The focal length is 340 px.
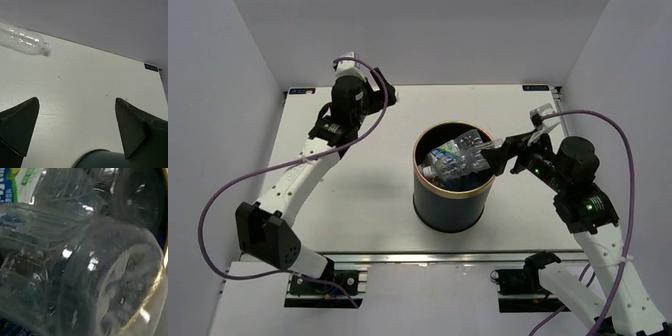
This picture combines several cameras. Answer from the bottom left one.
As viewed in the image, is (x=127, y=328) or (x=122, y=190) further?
(x=122, y=190)

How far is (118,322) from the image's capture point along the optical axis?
0.596 feet

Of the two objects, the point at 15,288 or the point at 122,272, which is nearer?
the point at 122,272

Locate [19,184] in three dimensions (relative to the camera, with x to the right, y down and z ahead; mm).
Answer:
(-47, -49, 247)

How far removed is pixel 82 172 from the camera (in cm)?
21.9

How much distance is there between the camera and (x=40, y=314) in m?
0.200

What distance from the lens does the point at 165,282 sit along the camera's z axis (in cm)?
18.5

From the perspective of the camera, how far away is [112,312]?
7.18 inches

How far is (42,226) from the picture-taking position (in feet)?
0.683

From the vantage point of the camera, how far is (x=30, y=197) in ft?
0.764

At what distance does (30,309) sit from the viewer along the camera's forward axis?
20.4 cm

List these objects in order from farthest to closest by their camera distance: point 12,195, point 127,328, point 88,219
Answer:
point 12,195, point 88,219, point 127,328

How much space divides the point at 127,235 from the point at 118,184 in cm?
4.1

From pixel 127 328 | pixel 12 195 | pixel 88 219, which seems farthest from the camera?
pixel 12 195

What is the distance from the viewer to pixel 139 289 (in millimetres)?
184

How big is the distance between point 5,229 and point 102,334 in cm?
8.9

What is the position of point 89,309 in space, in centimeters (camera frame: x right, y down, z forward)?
(0.3, 2.9, 18.1)

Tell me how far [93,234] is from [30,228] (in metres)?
0.042

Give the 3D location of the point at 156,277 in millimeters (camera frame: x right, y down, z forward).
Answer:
(39, 13, 182)

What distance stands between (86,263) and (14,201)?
8.6cm

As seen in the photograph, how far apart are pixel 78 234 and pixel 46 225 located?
0.024 metres

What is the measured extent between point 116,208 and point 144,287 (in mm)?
53
